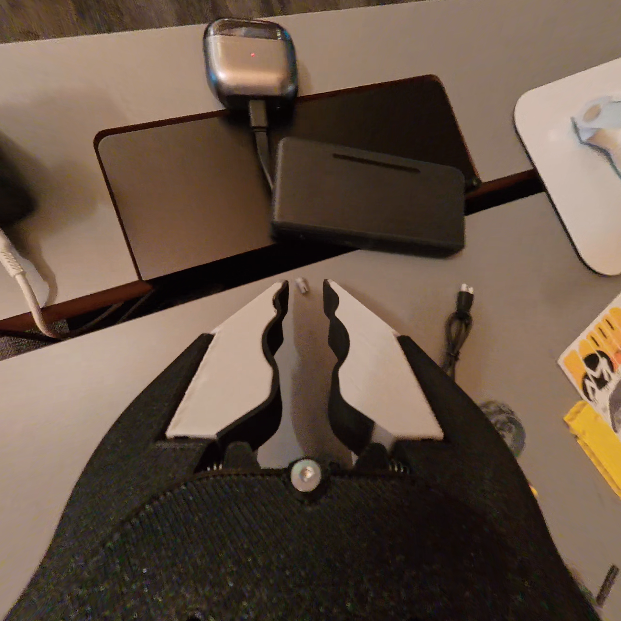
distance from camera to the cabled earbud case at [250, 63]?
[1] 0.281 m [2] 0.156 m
2
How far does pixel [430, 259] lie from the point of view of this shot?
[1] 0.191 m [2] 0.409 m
1
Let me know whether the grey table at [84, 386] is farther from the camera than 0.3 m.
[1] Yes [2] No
2
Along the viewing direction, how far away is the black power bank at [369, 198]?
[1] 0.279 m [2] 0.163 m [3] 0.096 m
2
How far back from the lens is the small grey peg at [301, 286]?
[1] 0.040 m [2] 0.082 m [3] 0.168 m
3
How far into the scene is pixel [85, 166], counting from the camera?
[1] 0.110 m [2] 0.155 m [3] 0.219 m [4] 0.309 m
2
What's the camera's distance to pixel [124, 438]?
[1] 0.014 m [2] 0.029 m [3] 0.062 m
3
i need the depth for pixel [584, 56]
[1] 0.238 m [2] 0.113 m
1
